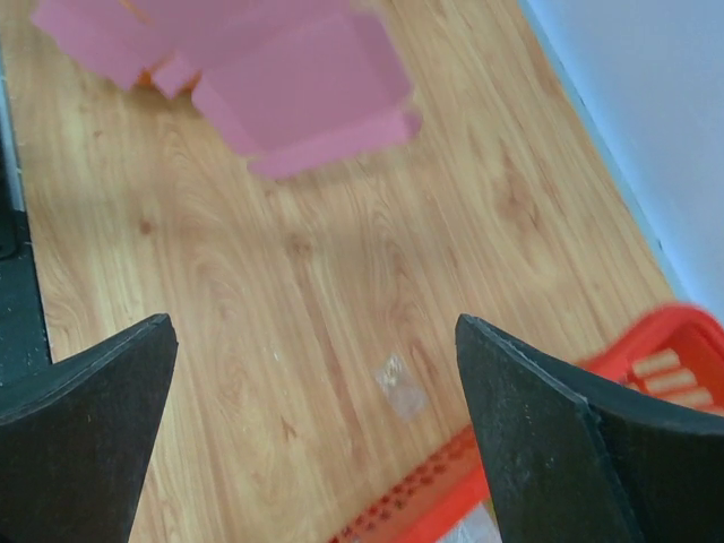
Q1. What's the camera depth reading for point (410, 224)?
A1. 58.3 cm

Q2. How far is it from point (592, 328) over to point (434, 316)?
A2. 19.3 cm

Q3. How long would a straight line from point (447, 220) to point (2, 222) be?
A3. 49.0 cm

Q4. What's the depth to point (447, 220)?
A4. 59.6 cm

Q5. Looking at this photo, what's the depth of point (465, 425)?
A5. 52.2 cm

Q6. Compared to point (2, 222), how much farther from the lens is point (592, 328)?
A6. 12.7 cm

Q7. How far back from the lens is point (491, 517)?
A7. 42.5 cm

